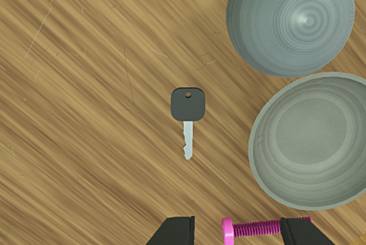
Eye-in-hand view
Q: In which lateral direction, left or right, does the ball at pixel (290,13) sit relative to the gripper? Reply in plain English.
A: Horizontally, the ball at pixel (290,13) is offset from the gripper to the right.
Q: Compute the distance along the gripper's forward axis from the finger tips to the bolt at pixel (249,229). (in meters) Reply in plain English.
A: For the fingertips to be even with the bolt at pixel (249,229), the arm must advance 0.128 meters.
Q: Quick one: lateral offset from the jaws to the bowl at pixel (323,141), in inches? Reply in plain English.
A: Seen from the wrist camera, the bowl at pixel (323,141) is offset from the fingertips by 3.0 inches to the right.
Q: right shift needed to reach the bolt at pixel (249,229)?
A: yes
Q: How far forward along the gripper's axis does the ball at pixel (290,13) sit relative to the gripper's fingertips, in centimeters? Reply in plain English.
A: Only counting the approach direction, the ball at pixel (290,13) is forward of the fingertip plane by 7.6 centimeters.
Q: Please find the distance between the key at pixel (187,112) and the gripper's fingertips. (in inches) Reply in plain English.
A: The key at pixel (187,112) is located 5.4 inches from the end effector's fingertips.
